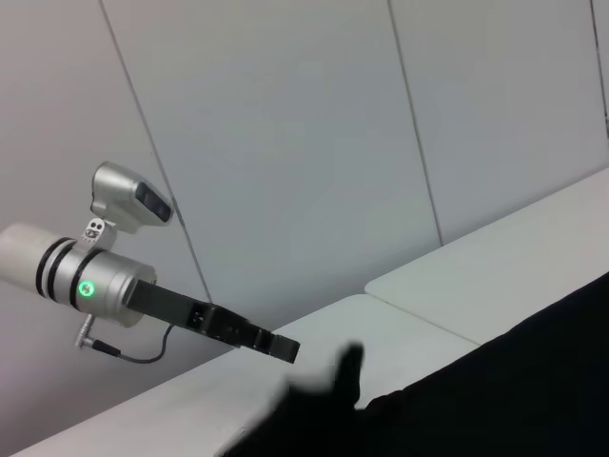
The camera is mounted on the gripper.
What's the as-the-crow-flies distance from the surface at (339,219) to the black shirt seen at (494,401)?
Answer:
0.41 m
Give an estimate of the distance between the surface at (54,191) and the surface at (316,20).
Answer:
0.42 m
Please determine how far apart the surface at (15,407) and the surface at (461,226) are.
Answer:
0.72 m
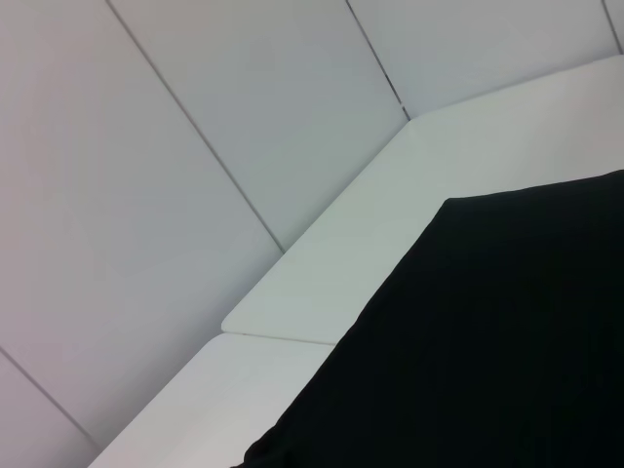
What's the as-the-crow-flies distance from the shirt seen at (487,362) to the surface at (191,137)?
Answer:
0.55 m
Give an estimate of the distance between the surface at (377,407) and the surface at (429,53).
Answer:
0.68 m
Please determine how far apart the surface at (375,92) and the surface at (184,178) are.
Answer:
0.41 m
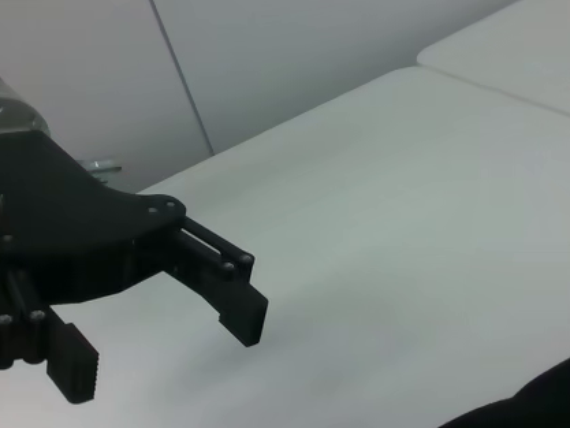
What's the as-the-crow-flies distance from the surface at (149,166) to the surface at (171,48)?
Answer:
0.12 m
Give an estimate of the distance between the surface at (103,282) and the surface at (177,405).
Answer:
0.18 m
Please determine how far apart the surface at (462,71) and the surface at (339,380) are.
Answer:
0.40 m
